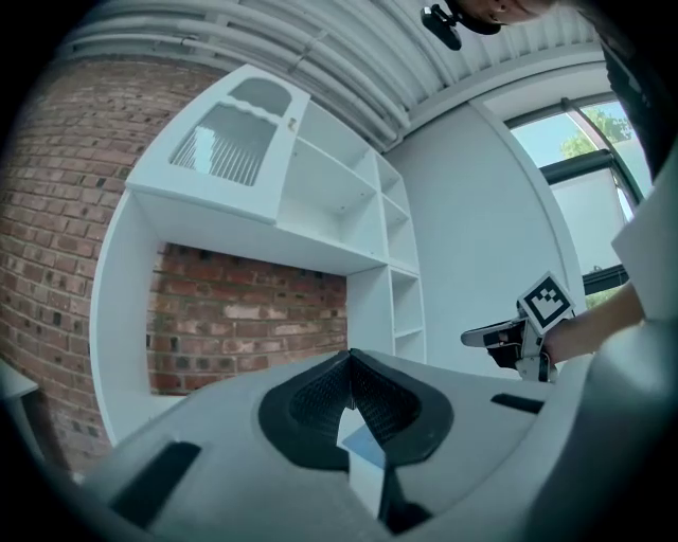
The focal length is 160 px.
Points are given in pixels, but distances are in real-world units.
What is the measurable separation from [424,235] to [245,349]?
3.862 feet

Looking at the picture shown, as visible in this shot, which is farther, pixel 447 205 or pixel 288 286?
pixel 447 205

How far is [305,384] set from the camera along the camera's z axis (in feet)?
0.21

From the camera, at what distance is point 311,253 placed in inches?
17.87

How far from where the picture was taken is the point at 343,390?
0.09 meters

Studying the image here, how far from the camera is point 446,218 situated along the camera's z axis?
0.92m

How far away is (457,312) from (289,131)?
111.2 cm

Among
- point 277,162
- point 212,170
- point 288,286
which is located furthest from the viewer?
point 288,286

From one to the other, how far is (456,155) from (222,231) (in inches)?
57.80

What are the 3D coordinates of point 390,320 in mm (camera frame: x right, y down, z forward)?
(160, 166, 516)

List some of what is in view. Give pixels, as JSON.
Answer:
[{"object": "book", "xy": [363, 451]}]

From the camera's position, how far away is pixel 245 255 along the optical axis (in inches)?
17.78

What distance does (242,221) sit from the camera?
27.7 cm

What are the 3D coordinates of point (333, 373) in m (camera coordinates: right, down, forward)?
(-0.006, 0.060, 0.085)

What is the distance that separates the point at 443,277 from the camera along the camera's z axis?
89.3 cm

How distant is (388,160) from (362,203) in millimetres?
1141

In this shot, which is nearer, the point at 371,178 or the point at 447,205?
the point at 371,178

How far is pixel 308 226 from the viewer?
2.133ft
